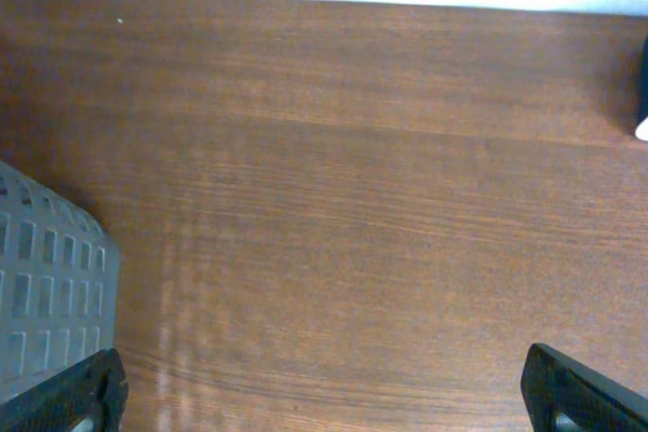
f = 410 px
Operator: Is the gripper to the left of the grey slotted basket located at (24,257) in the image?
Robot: No.
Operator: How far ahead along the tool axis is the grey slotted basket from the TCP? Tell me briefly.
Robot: The grey slotted basket is 15.5 centimetres ahead.
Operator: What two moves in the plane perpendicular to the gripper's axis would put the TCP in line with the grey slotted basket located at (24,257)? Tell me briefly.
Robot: Move 19.7 centimetres left and 6.2 centimetres down.
